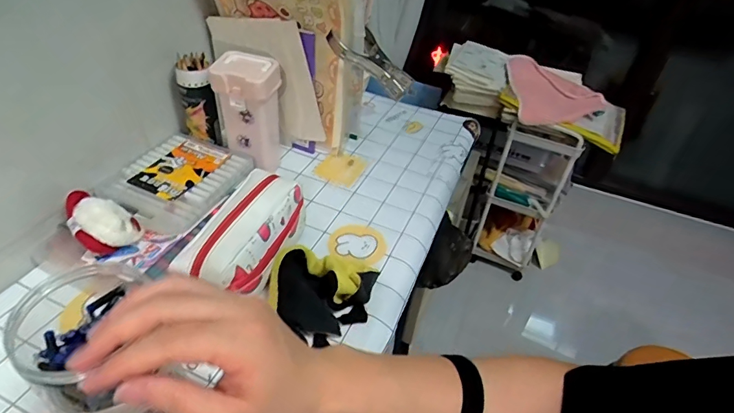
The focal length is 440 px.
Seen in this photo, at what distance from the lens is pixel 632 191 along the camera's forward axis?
1.96 meters

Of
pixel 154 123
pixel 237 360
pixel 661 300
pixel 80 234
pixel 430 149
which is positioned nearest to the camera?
pixel 237 360

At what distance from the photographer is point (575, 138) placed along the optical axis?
1.27 metres

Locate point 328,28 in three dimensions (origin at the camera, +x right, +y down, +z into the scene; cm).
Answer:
(-5.5, -25.5, 63.6)

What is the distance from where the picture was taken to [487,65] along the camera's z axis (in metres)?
1.34

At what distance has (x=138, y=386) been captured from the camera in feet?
0.83

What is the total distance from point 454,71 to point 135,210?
1.00 meters

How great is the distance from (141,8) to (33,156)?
22.9 cm

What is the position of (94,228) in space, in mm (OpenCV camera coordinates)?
(-302, 25, 494)

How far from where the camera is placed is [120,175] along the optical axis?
0.62 metres

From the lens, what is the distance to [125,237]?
512 millimetres

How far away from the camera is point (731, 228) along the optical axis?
1.88m

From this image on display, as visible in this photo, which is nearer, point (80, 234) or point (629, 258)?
point (80, 234)

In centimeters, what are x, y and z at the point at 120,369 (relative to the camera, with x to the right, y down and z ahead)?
(-13.6, 9.0, 24.5)

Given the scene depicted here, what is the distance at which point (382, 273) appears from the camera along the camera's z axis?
57.4cm

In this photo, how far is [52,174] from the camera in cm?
54.3

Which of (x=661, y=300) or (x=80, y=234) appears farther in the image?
(x=661, y=300)

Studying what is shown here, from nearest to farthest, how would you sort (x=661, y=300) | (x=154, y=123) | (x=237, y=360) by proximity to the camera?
(x=237, y=360), (x=154, y=123), (x=661, y=300)

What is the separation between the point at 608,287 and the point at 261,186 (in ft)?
5.19

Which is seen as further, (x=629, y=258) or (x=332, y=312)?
(x=629, y=258)

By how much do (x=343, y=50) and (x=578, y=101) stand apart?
0.96m

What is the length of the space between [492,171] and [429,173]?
33.93 inches

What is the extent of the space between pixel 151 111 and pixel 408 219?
40.5 cm
